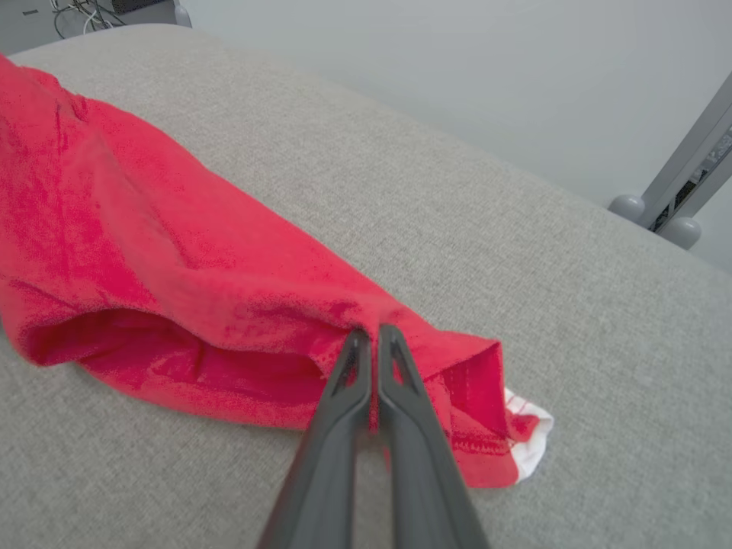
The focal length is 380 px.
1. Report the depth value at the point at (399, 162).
That's 265 mm.
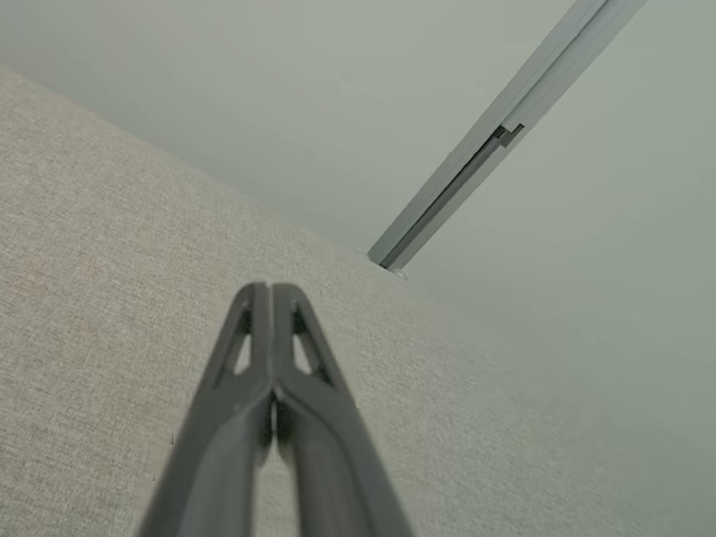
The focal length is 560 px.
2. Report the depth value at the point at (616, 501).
That's 415 mm.
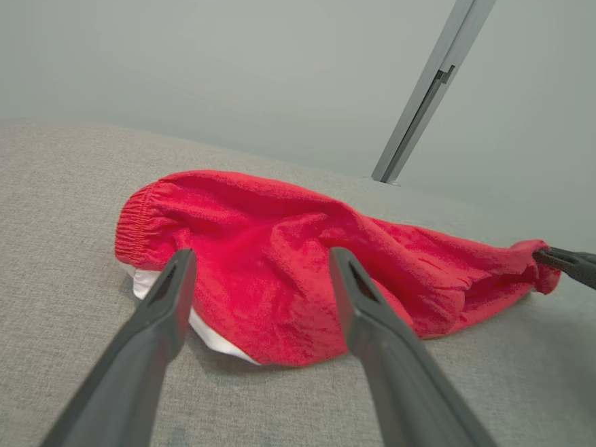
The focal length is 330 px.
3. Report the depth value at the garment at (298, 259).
That's 215 mm.
